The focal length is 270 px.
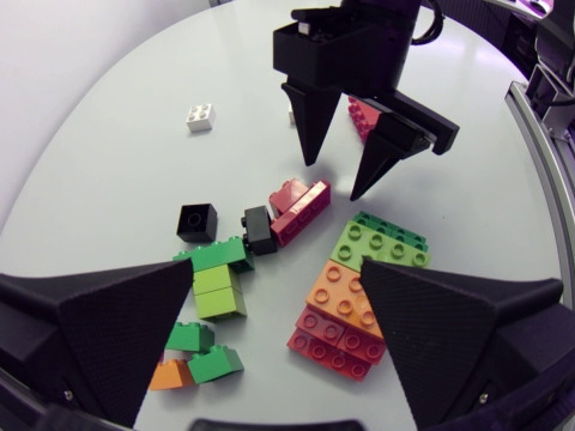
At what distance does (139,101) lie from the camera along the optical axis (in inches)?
15.69

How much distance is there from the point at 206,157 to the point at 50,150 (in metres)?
0.403

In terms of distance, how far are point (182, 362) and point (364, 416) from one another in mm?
148

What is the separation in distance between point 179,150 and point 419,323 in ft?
1.065

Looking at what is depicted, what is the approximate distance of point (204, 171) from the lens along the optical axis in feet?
0.966

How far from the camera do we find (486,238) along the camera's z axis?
0.701 ft

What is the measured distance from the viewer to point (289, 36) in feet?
0.414

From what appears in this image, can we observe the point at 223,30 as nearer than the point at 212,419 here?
No

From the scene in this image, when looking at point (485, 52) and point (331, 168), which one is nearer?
point (331, 168)

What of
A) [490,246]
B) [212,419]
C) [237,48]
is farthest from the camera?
[237,48]

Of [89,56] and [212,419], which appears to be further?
[89,56]

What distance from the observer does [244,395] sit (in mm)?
181

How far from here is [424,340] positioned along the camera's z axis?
0.068 m

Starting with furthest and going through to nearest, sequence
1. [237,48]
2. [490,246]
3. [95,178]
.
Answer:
[237,48] > [95,178] > [490,246]

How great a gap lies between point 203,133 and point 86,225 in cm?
19.7

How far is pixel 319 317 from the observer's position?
17.3 cm

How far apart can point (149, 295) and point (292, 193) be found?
0.170 metres

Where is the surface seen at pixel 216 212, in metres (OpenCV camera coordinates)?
(-0.068, -0.002, 0.256)

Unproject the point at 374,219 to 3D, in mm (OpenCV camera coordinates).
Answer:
(73, 4, 221)

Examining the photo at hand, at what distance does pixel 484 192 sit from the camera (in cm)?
23.6

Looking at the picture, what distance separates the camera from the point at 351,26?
13.2 cm

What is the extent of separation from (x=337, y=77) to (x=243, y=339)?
0.201 m

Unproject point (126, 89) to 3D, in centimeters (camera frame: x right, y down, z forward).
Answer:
(-32.5, -25.1, 43.6)
